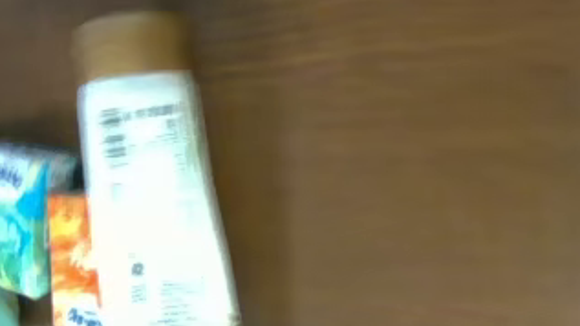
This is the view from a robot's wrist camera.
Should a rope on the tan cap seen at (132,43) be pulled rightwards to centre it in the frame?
Yes.
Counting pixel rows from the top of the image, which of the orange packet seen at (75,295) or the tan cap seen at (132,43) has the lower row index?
The tan cap.
